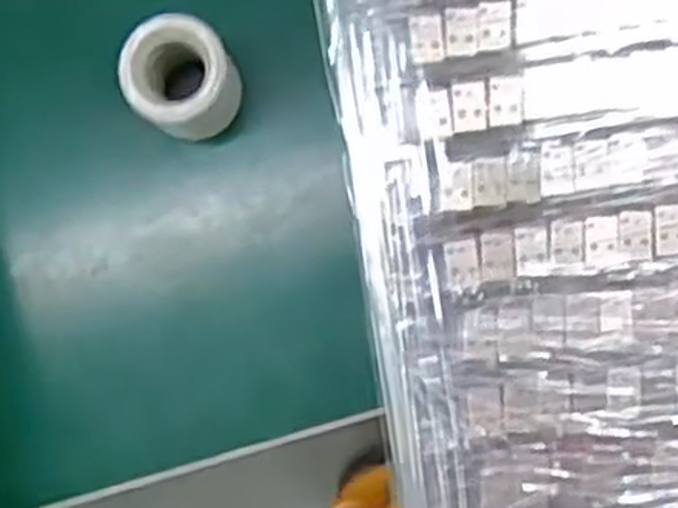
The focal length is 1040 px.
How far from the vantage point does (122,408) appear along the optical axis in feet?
1.543

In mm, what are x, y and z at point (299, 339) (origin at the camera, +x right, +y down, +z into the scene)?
(-18, 39, 467)

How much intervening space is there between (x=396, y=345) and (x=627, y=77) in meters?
0.129

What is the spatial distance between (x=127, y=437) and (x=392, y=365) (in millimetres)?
148

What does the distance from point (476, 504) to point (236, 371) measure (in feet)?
0.434

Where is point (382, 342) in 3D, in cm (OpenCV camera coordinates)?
(1.6, 3.3, 39.2)

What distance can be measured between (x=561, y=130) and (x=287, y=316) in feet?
0.493

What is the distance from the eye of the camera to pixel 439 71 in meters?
0.390

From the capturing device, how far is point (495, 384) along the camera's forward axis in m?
0.387

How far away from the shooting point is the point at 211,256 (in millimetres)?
470

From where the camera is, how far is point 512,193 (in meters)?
0.389

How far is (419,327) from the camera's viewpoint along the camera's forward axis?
1.273ft

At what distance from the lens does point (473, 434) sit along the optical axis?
385 mm

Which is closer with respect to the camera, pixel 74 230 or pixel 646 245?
pixel 646 245

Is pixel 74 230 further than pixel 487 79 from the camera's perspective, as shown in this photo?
Yes

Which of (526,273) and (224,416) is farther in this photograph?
(224,416)

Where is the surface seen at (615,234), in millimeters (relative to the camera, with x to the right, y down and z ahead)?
(101, -7, 388)

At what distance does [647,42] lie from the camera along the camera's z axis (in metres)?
0.389

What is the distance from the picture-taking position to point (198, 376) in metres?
0.466

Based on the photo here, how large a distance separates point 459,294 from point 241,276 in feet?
0.395
